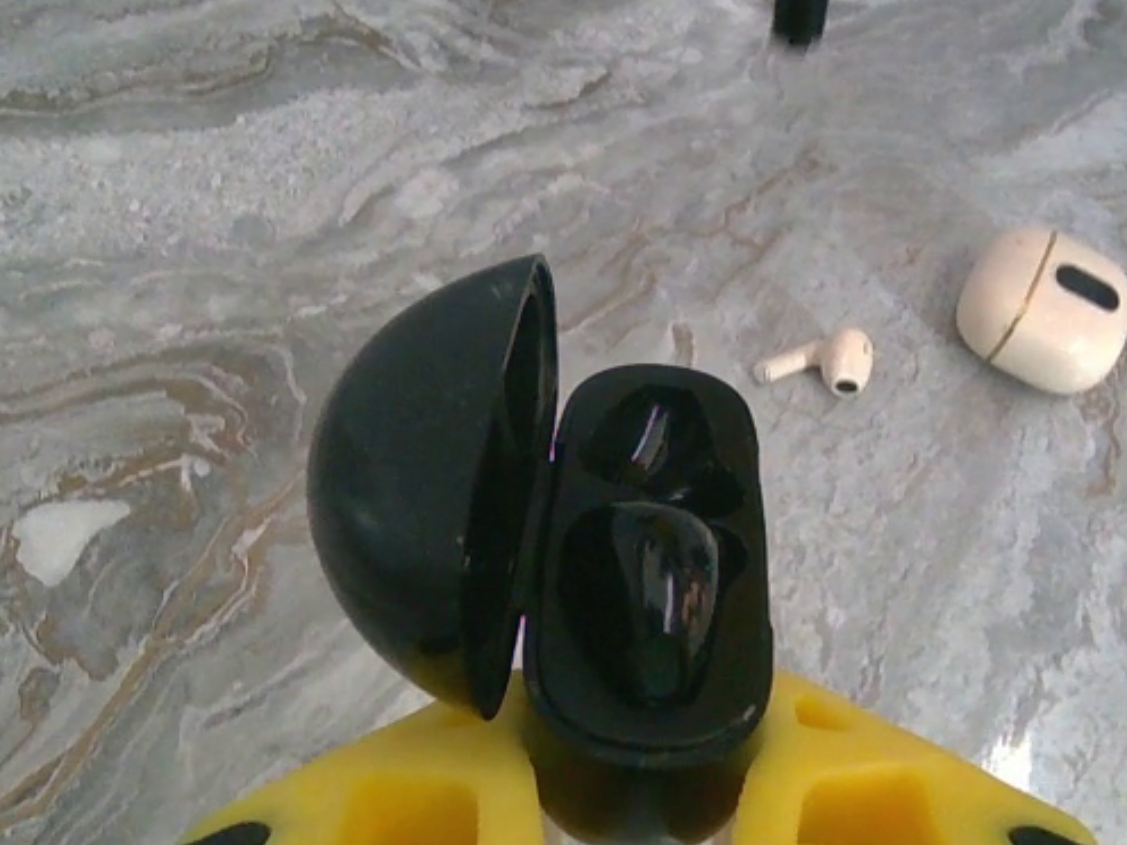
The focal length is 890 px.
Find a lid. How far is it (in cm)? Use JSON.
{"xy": [432, 444], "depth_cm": 7.0}
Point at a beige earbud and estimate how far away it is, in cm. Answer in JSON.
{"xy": [841, 355], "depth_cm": 23.7}
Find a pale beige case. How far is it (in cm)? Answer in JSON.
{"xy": [1048, 307], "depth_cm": 24.2}
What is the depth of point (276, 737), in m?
0.166
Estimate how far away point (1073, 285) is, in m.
0.246
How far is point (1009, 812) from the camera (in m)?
0.066
